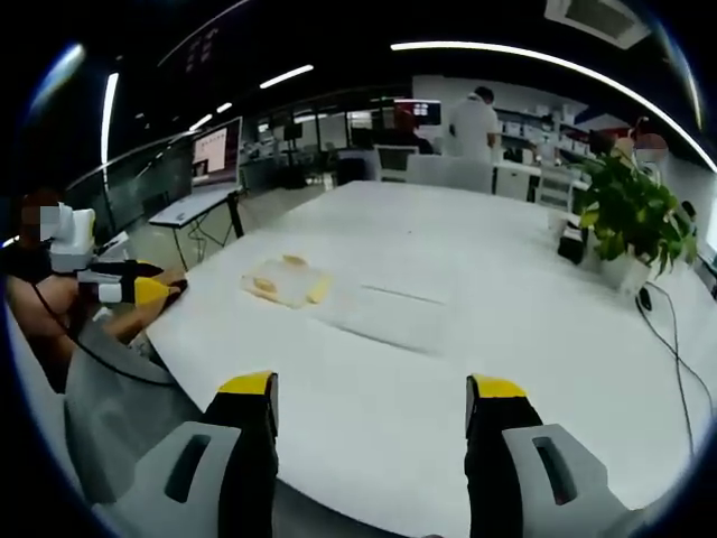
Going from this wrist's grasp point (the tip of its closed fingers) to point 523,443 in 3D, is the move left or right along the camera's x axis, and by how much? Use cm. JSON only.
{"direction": "right", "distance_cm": 3.5}

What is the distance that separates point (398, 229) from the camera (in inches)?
25.26

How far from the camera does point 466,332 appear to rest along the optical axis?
0.320m

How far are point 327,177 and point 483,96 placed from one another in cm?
362.7

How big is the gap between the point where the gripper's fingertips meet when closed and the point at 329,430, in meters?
0.151

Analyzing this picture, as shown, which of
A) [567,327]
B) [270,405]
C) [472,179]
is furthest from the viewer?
[472,179]

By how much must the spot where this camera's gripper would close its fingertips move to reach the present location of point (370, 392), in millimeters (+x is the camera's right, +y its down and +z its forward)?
(-9, 84, 126)

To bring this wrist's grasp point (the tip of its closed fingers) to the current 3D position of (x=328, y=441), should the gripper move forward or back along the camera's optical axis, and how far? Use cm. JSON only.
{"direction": "forward", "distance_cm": 7.5}

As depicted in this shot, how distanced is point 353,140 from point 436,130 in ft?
8.422

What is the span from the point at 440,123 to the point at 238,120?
295.7cm

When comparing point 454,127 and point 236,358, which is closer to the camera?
point 236,358

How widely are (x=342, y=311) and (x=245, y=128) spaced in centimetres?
625.9

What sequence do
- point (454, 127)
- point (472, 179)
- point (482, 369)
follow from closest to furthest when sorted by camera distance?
point (482, 369), point (472, 179), point (454, 127)

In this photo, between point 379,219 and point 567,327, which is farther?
point 379,219

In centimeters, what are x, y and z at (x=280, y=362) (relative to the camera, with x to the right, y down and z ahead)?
(-11.9, 12.2, 29.2)

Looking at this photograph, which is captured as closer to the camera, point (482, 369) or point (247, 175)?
point (482, 369)

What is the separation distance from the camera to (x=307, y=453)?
18.9 cm

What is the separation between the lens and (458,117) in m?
2.009

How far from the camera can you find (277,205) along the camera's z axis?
369.4cm

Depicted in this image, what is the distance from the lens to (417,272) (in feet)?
1.497

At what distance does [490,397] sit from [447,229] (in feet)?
1.979

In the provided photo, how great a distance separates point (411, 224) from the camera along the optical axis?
666mm

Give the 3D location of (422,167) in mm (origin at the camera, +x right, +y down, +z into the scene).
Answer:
(281, -542, 1114)

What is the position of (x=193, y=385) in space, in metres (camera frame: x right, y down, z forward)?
(-0.252, 0.161, 0.245)

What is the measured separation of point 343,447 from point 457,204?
0.850 metres

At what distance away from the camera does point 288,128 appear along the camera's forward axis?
431.7cm

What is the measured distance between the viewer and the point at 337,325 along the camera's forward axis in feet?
1.149
